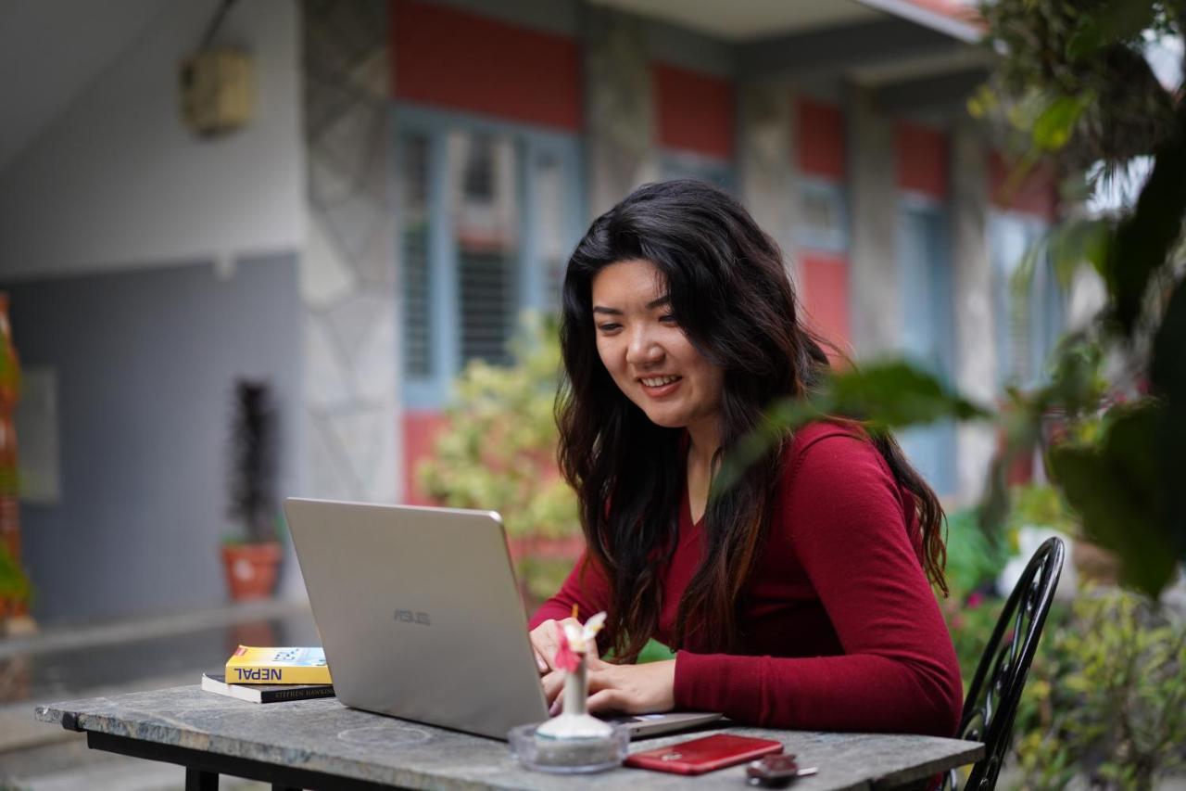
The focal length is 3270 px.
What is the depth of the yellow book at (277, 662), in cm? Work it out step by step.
Opposite edges: (225, 665), (328, 666)
Real size ~ 11.5 cm
Size in the image = sqrt((328 - 225)**2 + (666 - 665)**2) = 103 px
Depth = focal length * real size / size in the image = 3270 * 11.5 / 103 = 365.1 cm
